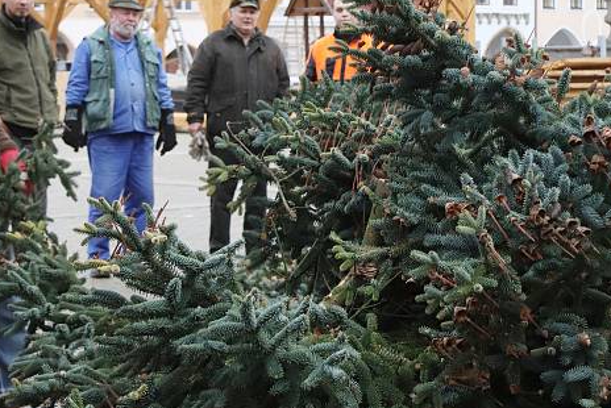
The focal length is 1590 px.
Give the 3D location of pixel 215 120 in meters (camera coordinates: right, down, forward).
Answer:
(-0.62, -0.57, 10.91)

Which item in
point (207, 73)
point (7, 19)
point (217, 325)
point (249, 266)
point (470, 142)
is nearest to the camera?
point (217, 325)

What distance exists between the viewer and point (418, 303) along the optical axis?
12.4ft

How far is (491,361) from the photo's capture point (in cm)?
334

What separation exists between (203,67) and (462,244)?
7.57 meters

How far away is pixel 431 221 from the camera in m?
3.57

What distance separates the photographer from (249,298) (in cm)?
321

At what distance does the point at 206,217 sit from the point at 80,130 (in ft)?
14.4

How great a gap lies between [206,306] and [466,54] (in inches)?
34.2

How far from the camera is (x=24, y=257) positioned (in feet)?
14.1

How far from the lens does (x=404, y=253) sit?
369 centimetres

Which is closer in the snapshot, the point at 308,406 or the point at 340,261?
the point at 308,406

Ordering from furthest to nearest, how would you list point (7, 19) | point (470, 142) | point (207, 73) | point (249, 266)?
point (207, 73)
point (7, 19)
point (249, 266)
point (470, 142)

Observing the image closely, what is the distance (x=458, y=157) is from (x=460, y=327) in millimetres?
524

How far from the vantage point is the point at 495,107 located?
3649mm

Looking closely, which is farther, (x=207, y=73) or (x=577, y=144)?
(x=207, y=73)

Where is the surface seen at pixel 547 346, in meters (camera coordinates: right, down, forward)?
(0.51, 0.30, 3.31)

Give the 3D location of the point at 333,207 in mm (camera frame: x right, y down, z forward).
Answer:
(77, 9, 4316)

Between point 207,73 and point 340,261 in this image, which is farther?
point 207,73

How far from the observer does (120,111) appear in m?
10.0

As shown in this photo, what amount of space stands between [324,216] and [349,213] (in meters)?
0.09

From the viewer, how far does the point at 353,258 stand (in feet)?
12.7

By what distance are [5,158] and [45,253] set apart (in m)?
1.97
